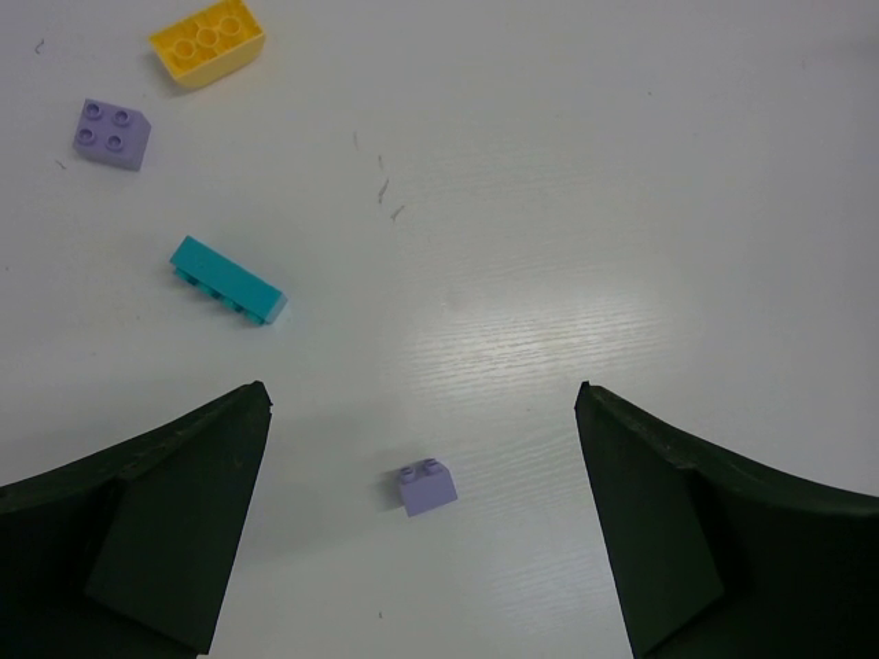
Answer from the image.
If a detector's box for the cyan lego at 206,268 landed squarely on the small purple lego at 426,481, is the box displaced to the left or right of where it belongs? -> right
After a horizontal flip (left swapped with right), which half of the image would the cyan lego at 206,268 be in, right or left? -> right
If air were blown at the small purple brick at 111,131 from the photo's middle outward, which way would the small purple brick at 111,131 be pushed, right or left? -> left
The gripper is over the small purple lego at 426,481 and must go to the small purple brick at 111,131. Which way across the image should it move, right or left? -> left
